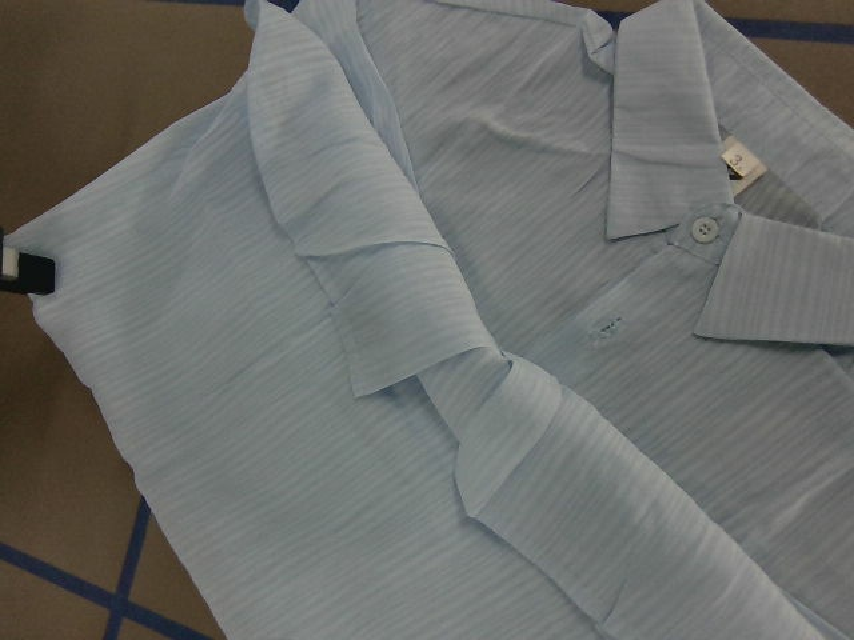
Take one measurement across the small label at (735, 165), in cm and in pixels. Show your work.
Actual size: about 2.0 cm
Edge pixels: (723, 153), (751, 181)
Size in the image = sqrt((751 - 723)^2 + (181 - 153)^2) = 40 px
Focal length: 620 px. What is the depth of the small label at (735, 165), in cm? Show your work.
Depth = focal length * actual size / size in the image = 620 * 2.0 / 40 = 31.0 cm
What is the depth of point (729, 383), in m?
0.30
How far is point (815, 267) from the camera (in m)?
0.29
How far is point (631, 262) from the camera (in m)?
0.32
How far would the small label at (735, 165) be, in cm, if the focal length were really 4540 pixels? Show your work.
Depth = focal length * actual size / size in the image = 4540 * 2.0 / 40 = 227.0 cm
